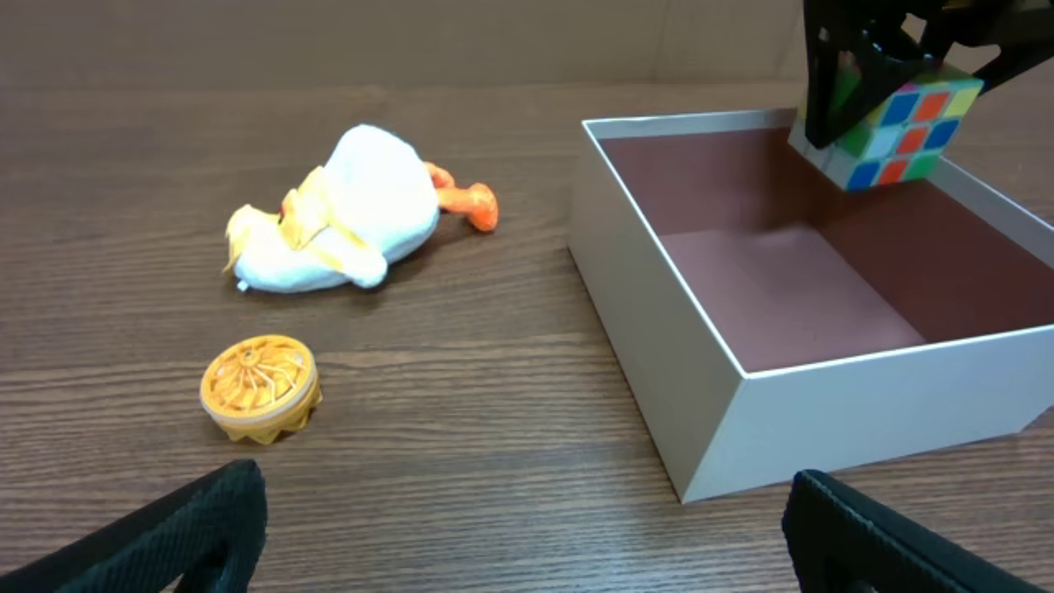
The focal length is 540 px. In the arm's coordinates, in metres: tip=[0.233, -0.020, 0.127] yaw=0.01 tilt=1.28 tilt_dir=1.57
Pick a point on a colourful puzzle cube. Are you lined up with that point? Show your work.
Colourful puzzle cube: at (886, 150)
Where the gripper would land if lowered straight down: below the image
Offset right in the image ≈ 0.194 m
Offset up in the image ≈ 0.218 m
Image right, in the arm's axes = (cos(yaw), sin(yaw)) = (cos(0.01), sin(0.01)) = (1.000, 0.010)
Image up, in the arm's axes = (-sin(yaw), cos(yaw)) = (-0.010, 1.000)
Move = offset right × image right + offset up × image up = 0.194 × (1.000, 0.010) + 0.218 × (-0.010, 1.000) = (0.192, 0.220) m
Goal = tip + move = (0.233, -0.020) + (0.192, 0.220) = (0.425, 0.200) m
Length of the move = √(0.192² + 0.220²) = 0.292 m
Lined up (within 0.02 m)? 0.292 ≥ 0.02, so no
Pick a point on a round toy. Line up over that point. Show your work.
Round toy: at (261, 394)
Where the gripper would land if lowered straight down: below the image
Offset right in the image ≈ -0.118 m
Offset up in the image ≈ 0.101 m
Image right, in the arm's axes = (cos(yaw), sin(yaw)) = (cos(0.01), sin(0.01)) = (1.000, 0.010)
Image up, in the arm's axes = (-sin(yaw), cos(yaw)) = (-0.010, 1.000)
Move = offset right × image right + offset up × image up = -0.118 × (1.000, 0.010) + 0.101 × (-0.010, 1.000) = (-0.119, 0.100) m
Goal = tip + move = (0.233, -0.020) + (-0.119, 0.100) = (0.114, 0.080) m
Length of the move = √((-0.119)² + 0.100²) = 0.155 m
Lined up before the move (within 0.02 m)? 0.155 ≥ 0.02, so no
